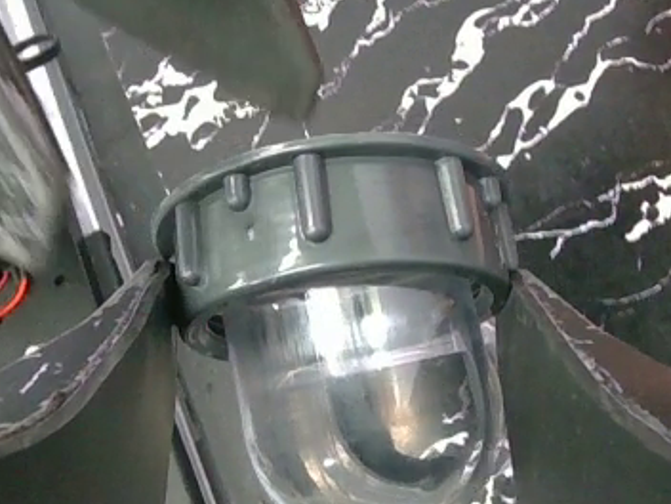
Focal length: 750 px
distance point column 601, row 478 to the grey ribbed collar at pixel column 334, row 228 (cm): 4.9
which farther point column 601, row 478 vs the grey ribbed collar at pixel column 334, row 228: grey ribbed collar at pixel column 334, row 228
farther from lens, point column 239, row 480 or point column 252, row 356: point column 239, row 480
